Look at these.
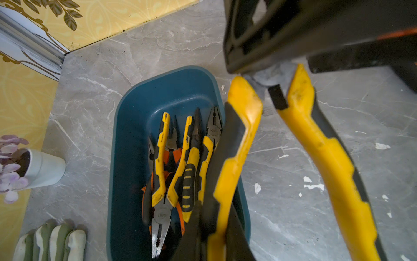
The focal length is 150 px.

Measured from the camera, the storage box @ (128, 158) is 22.1 centimeters away.
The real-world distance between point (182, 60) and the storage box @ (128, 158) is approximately 21.4 centimeters.
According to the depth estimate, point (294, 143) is 21.3 centimeters from the camera.
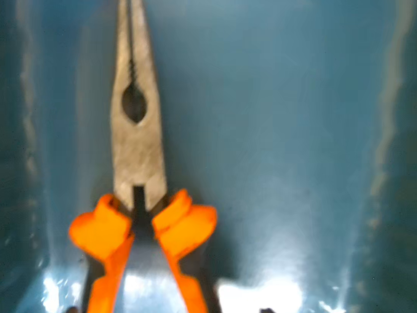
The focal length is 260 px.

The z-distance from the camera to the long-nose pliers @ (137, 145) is 10.0 centimeters.
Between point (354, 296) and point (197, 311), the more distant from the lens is point (354, 296).
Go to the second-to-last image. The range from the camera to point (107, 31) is 42.5 centimeters.
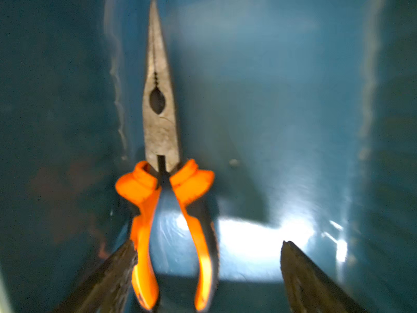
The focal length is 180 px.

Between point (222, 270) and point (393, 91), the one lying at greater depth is point (222, 270).
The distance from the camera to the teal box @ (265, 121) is 9.8 centimeters.
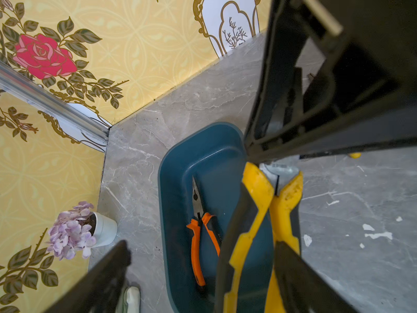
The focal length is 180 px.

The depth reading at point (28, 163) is 40.1 centimeters.
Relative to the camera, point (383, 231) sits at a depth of 21.3 centimeters.
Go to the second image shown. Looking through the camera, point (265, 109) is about 10.6 centimeters away.
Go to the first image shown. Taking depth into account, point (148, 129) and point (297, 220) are 26.3 centimeters apart.
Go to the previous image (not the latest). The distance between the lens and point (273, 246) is 11.5 centimeters.
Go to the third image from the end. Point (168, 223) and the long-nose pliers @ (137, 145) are 3.2 centimeters apart.
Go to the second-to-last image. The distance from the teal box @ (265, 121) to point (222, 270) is 9.7 centimeters.
